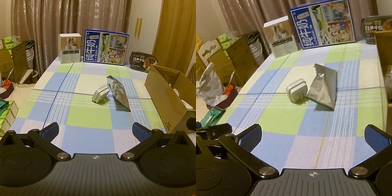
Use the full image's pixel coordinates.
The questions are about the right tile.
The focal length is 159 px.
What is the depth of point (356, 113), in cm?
38.1
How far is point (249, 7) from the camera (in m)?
1.52
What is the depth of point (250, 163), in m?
0.06
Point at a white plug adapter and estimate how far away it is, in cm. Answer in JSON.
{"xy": [296, 90], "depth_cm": 44.9}
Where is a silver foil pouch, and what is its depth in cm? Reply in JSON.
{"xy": [323, 88], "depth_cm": 42.2}
